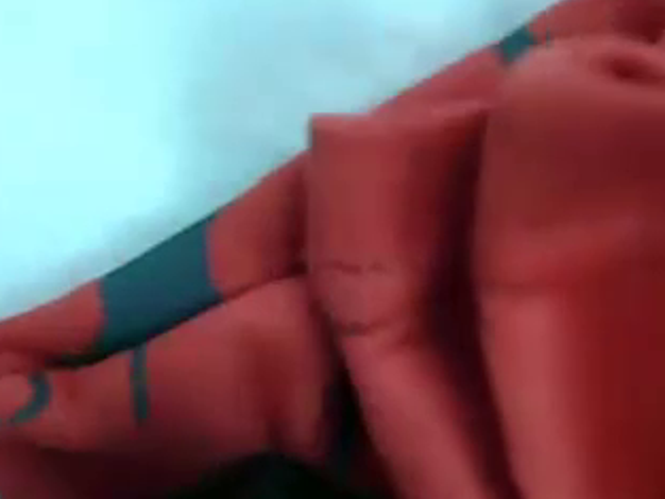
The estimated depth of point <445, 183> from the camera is 11 cm.
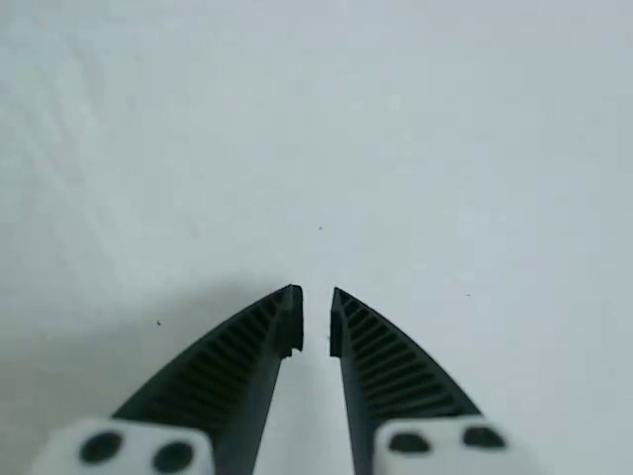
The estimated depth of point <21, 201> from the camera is 13 cm.
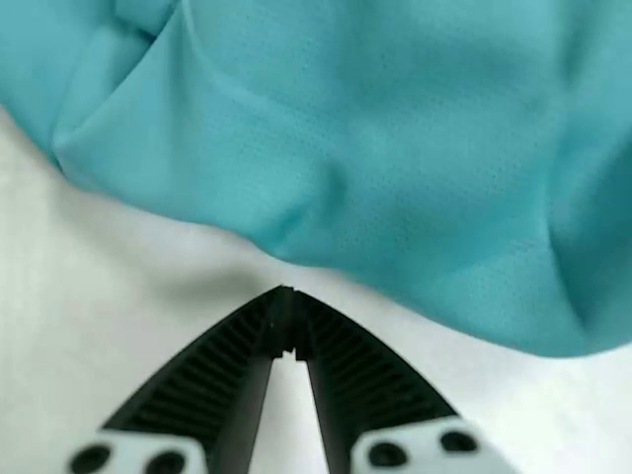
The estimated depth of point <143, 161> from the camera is 15 cm.
